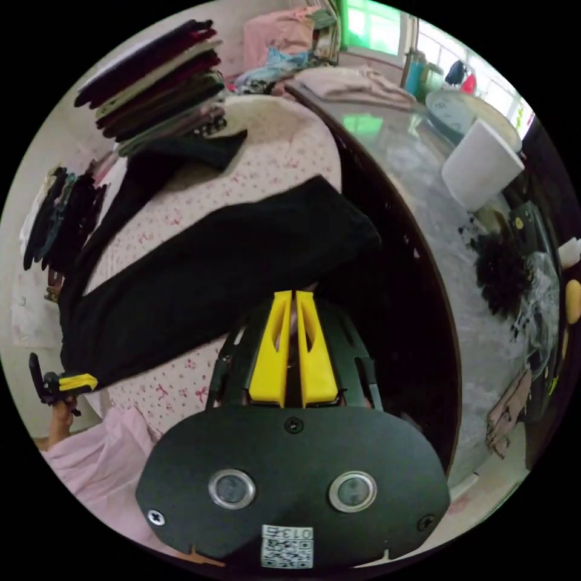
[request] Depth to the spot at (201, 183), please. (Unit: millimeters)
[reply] 276 mm
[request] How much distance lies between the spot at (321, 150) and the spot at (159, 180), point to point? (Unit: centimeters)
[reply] 38.0 cm
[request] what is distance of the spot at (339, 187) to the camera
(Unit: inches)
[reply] 9.5 in
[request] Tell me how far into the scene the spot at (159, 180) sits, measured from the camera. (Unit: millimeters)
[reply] 278 mm
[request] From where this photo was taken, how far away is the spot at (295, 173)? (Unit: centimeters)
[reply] 25.4 cm
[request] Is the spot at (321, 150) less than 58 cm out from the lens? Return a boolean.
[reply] true
